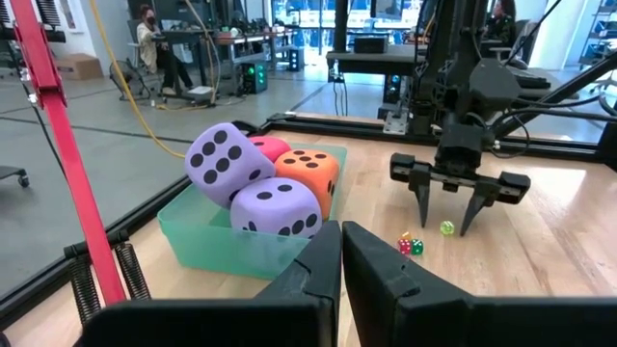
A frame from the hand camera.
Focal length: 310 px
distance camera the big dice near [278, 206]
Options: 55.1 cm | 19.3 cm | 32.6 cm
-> 32.6 cm
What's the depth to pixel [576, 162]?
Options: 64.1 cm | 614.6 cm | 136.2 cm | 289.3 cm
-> 64.1 cm
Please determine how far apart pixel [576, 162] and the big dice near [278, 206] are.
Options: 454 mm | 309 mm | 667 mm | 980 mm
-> 667 mm
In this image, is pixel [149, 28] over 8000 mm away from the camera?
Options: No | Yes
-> No
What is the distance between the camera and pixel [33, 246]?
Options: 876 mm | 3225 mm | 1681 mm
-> 1681 mm
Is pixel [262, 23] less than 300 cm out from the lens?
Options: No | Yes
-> No
